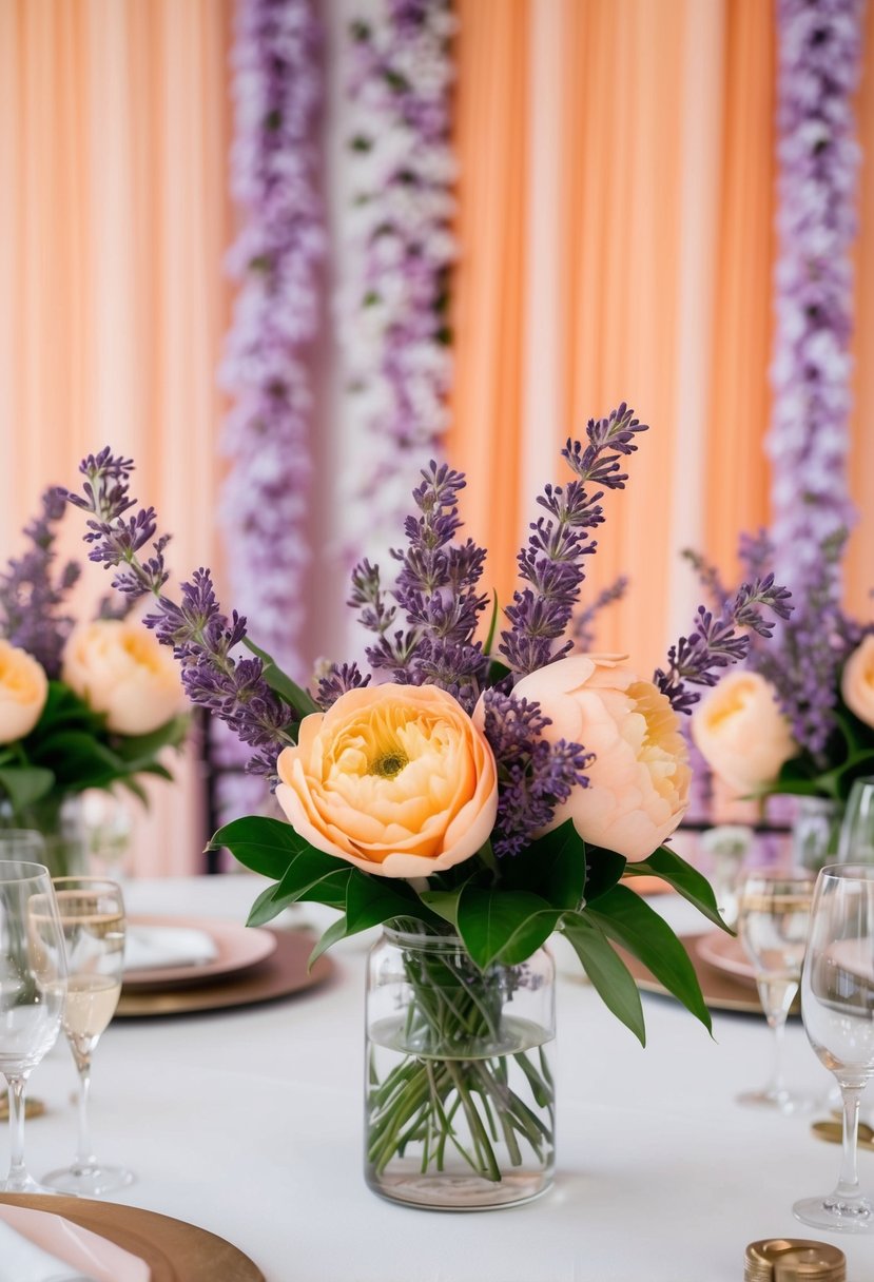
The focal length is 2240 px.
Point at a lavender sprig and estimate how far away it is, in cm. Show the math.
Location: (183, 617)
Edges: (81, 466), (273, 768)
Span in the image = sqrt((273 - 81)^2 + (768 - 466)^2) = 358 px
Physical span: about 19.7 cm
Depth = focal length * physical span / span in the image = 2240 * 19.7 / 358 = 123.3 cm
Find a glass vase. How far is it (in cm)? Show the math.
Location: (458, 1074)
Edges: (445, 936), (468, 1208)
Span in the image = sqrt((468 - 445)^2 + (1208 - 936)^2) = 273 px
Physical span: about 15.5 cm
Depth = focal length * physical span / span in the image = 2240 * 15.5 / 273 = 127.2 cm
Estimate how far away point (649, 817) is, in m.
1.21
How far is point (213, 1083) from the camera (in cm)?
148.7
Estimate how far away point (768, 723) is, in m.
1.84
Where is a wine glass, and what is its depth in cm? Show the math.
Location: (90, 1010)
Edges: (88, 1195), (93, 877)
Span in the image = sqrt((93 - 88)^2 + (1195 - 877)^2) = 318 px
Physical span: about 19.3 cm
Depth = focal length * physical span / span in the image = 2240 * 19.3 / 318 = 135.9 cm
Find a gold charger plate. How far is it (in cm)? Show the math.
Location: (237, 985)
Edges: (117, 1015), (330, 959)
Span in the image = sqrt((330 - 117)^2 + (1015 - 959)^2) = 220 px
Physical span: about 16.6 cm
Depth = focal length * physical span / span in the image = 2240 * 16.6 / 220 = 169.0 cm
